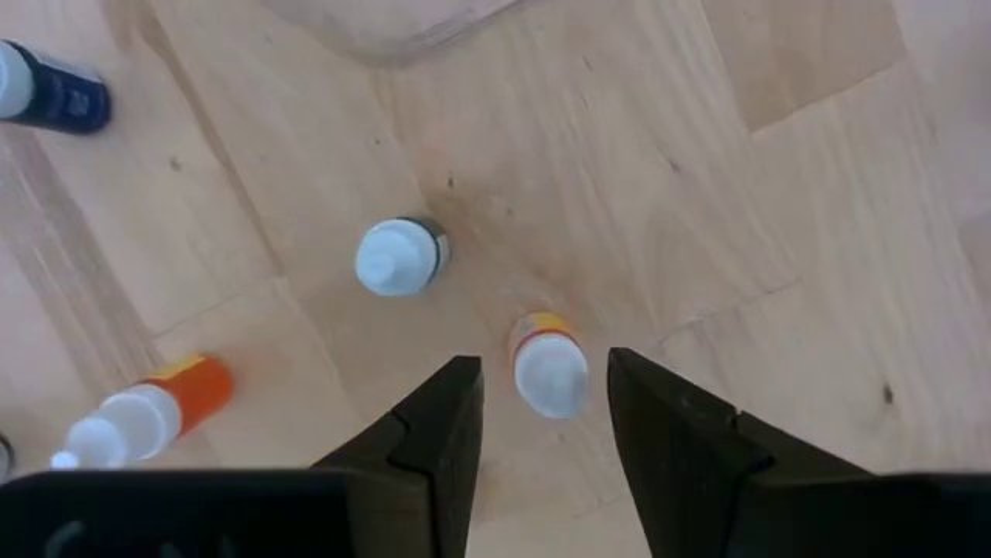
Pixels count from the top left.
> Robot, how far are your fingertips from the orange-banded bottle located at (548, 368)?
about 0.1cm
